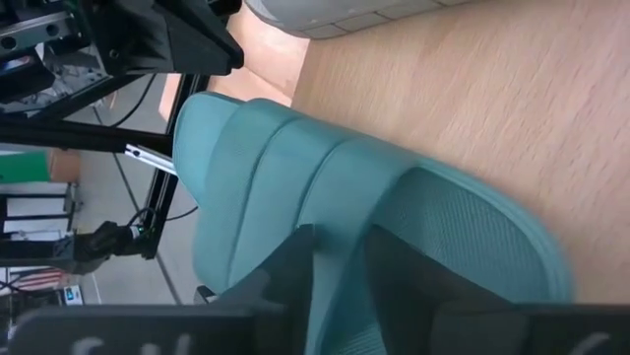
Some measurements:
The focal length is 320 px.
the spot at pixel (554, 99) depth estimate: 4.3 inches.
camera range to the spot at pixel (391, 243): 3.5 inches.
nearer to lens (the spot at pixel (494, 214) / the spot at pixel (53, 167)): The spot at pixel (494, 214).
